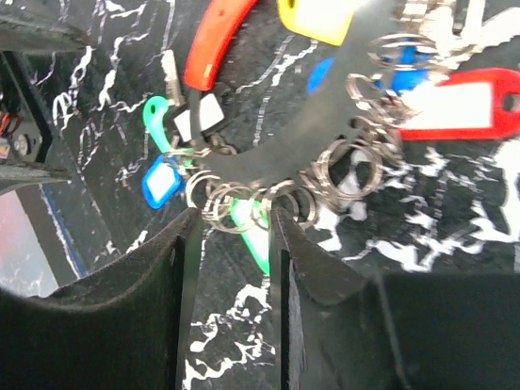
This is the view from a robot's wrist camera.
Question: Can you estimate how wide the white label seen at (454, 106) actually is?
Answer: I'd put it at 14 millimeters.

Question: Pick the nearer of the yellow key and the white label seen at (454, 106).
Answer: The white label, by the look of it.

